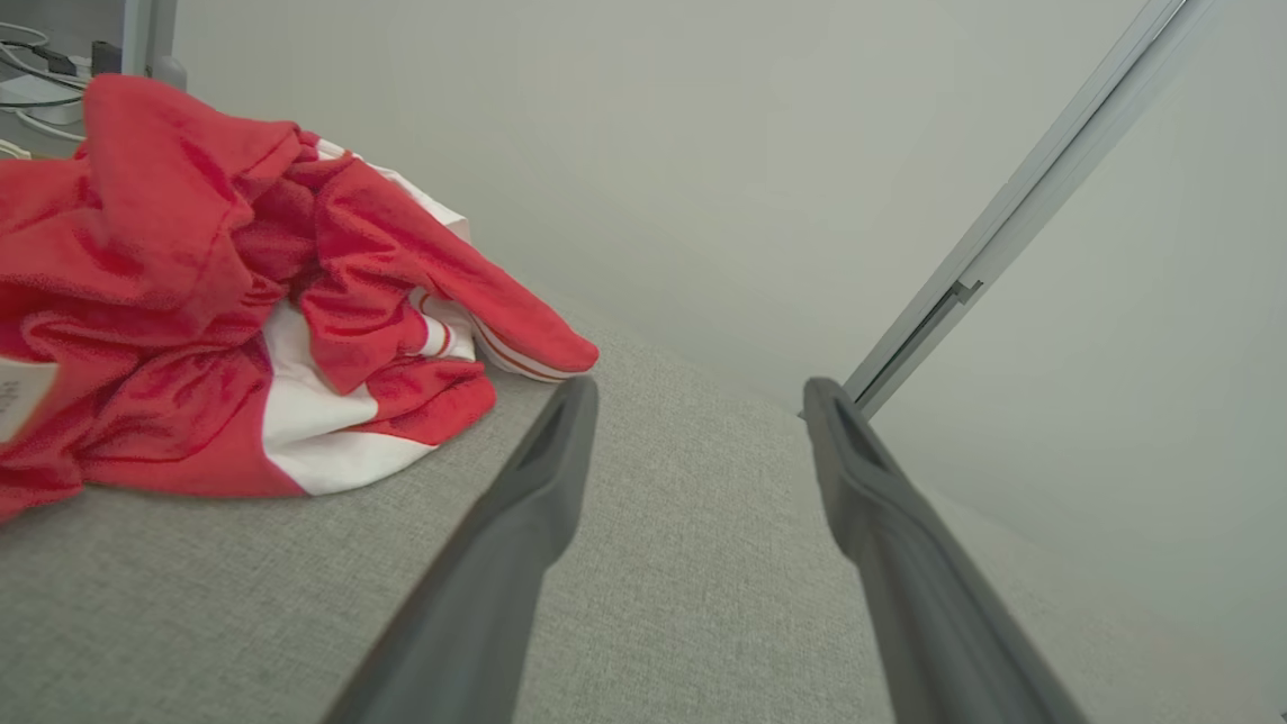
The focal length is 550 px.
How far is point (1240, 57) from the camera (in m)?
0.529
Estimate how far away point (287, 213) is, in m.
0.212
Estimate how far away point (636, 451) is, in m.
0.311
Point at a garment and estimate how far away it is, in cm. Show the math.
Location: (267, 370)
Edges: (273, 123), (303, 493)
Apparent size = √((303 − 273)² + (493 − 123)²) = 371 px
Real size ≈ 13.6 cm
Depth = focal length × real size ÷ apparent size = 550 × 13.6 ÷ 371 = 20.2 cm
